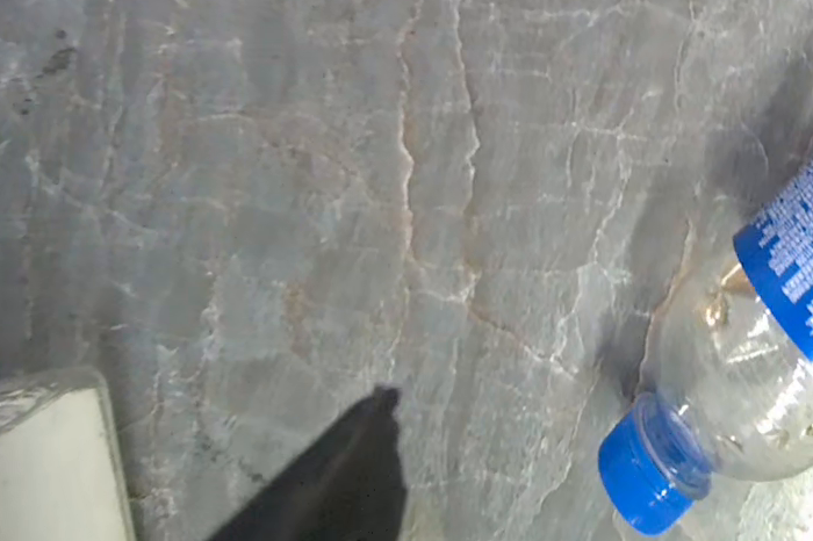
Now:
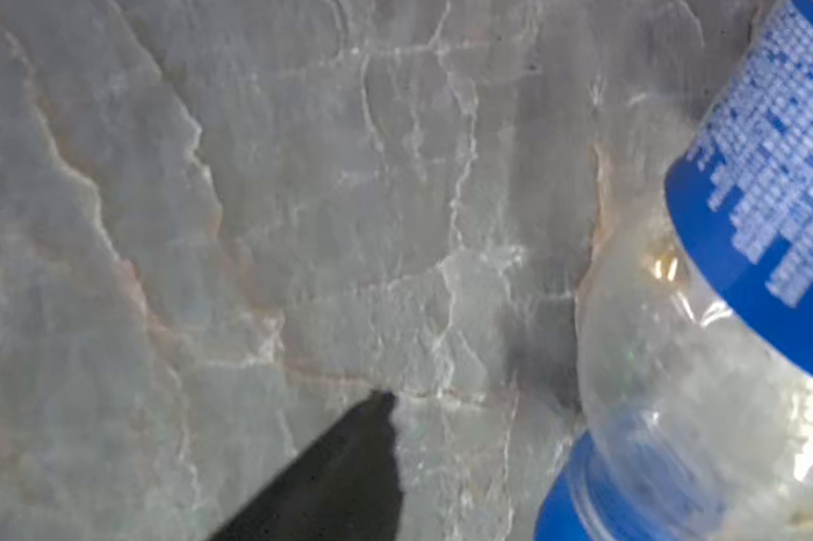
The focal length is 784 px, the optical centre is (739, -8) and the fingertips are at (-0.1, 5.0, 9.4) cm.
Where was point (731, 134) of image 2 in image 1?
[777, 209]
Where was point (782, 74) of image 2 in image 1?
[811, 182]
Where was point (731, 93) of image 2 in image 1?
[781, 193]
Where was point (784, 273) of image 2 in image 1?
[793, 283]
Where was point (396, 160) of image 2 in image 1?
[575, 195]
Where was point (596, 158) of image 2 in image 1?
[688, 228]
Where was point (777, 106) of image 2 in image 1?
[806, 197]
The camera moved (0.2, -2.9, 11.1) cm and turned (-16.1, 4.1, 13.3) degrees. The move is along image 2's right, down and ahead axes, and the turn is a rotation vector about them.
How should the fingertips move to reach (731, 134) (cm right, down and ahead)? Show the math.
Same point in image 1: (777, 209)
Lens distortion: small, but non-square pixels can throw off triangulation
Depth by eye ~ 12.3 cm
Right of the camera = (x - centre x) * depth / focal length = (731 - 739) * 12.3 / 784 = -0.1 cm
Down from the camera = (y - centre y) * depth / focal length = (134 - (-8)) * 12.3 / 784 = 2.2 cm
From the fingertips = (right, down, depth) - fingertips = (-0.1, 2.2, 12.3) - (-0.1, 5.0, 9.4) = (0.0, -2.8, 2.9) cm
Is that point where the fingertips would close? no
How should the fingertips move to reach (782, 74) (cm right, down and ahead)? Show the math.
Same point in image 1: (811, 182)
Lens distortion: small, but non-square pixels can throw off triangulation
Depth by eye ~ 11.9 cm
Right of the camera = (x - centre x) * depth / focal length = (782 - 739) * 11.9 / 784 = 0.7 cm
Down from the camera = (y - centre y) * depth / focal length = (74 - (-8)) * 11.9 / 784 = 1.2 cm
From the fingertips = (right, down, depth) - fingertips = (0.7, 1.2, 11.9) - (-0.1, 5.0, 9.4) = (0.8, -3.8, 2.5) cm
Is that point where the fingertips would close? no
